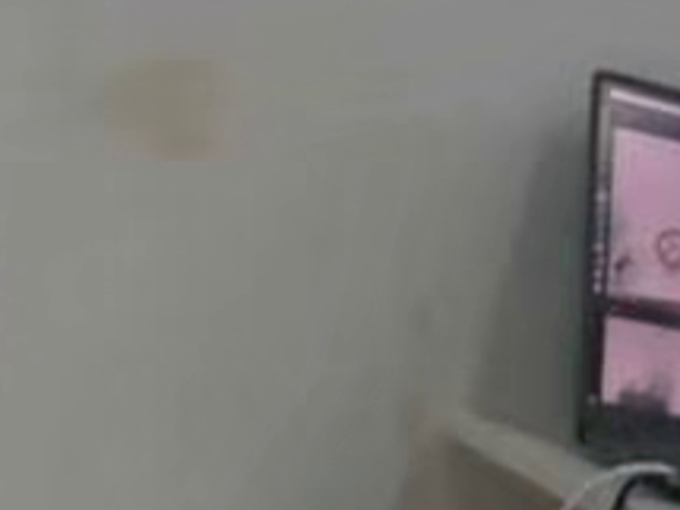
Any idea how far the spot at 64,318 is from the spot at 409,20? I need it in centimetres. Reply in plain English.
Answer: Straight-line distance, the spot at 64,318 to the spot at 409,20: 31.1 cm.
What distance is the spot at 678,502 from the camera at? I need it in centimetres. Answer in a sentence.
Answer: In camera coordinates, the spot at 678,502 has a depth of 58.6 cm.
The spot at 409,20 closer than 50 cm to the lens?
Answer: no
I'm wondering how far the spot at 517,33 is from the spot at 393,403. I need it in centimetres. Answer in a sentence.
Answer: In the real scene, the spot at 393,403 and the spot at 517,33 are separated by 27.3 cm, point to point.
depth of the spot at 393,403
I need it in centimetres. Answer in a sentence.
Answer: The distance between the lens and the spot at 393,403 is 77.1 cm.
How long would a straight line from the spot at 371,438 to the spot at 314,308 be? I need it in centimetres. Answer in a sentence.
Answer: As the crow flies, the spot at 371,438 to the spot at 314,308 is 10.6 cm.
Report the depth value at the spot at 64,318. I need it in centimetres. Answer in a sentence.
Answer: The camera sees the spot at 64,318 at a depth of 67.4 cm.
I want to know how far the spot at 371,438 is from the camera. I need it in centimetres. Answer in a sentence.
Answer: The picture puts the spot at 371,438 at a depth of 76.6 cm.
